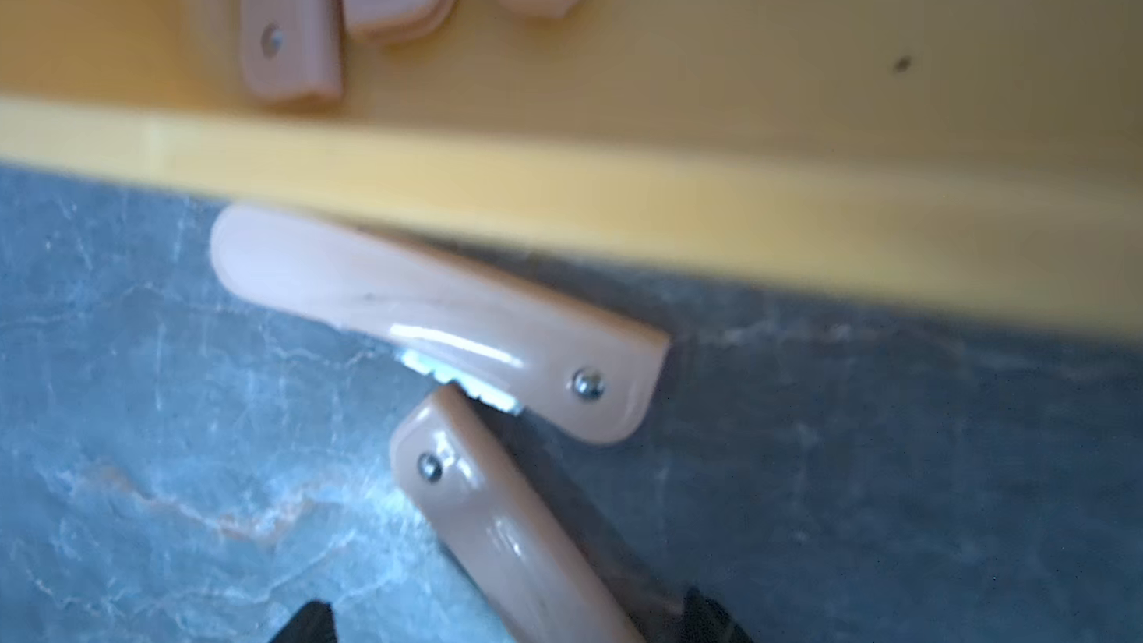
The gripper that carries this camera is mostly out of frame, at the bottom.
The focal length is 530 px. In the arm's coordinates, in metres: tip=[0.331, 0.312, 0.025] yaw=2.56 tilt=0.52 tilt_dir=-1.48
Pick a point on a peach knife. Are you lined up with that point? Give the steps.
Peach knife: at (481, 512)
Going straight down, the gripper lands at: (517, 613)
Error right in the picture ≈ -0.007 m
Error up in the picture ≈ 0.018 m
Picture right, in the arm's axes = (cos(yaw), sin(yaw)) = (cos(2.56), sin(2.56)) = (-0.836, 0.549)
Picture up, in the arm's axes = (-sin(yaw), cos(yaw)) = (-0.549, -0.836)
Move = error right × picture right + error up × picture up = -0.007 × (-0.836, 0.549) + 0.018 × (-0.549, -0.836) = (-0.004, -0.019) m
New position = tip + move = (0.331, 0.312) + (-0.004, -0.019) = (0.327, 0.293) m
Length of the move = √((-0.004)² + (-0.019)²) = 0.019 m
Lined up (within 0.02 m)? 0.019 < 0.02, so yes
